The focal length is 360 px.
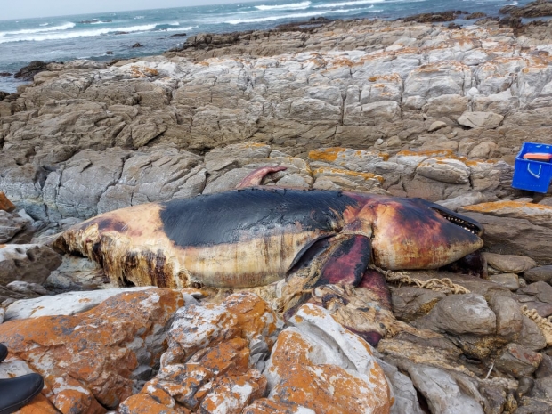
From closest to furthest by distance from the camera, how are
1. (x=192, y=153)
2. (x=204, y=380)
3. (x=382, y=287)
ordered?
(x=204, y=380), (x=382, y=287), (x=192, y=153)

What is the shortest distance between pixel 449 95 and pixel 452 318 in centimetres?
997

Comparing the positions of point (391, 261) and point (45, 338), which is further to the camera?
point (391, 261)

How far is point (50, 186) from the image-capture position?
9.23m

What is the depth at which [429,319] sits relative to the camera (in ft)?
13.2

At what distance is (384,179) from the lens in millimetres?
8797

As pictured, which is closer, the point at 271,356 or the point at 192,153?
the point at 271,356

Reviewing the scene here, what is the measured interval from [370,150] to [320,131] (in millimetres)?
2365

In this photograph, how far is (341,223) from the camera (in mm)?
5219

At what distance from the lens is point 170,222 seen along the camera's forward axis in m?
5.58

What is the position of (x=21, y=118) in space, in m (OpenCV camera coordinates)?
(-8.09, -2.81, 11.47)

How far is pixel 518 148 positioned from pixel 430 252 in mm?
6232

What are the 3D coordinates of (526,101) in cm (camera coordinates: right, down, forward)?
(763, -322, 1096)

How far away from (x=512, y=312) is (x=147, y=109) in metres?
11.9

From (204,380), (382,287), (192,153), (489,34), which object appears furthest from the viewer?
(489,34)

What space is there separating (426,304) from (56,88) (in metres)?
14.8

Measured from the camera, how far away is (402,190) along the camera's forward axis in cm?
865

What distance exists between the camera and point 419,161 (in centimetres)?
884

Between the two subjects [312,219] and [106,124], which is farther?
[106,124]

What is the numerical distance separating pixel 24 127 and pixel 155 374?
11.0m

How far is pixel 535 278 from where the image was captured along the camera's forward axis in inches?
194

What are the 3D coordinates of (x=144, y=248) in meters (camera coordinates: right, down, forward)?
(-2.00, 0.64, 5.50)

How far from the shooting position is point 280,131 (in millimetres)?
11805
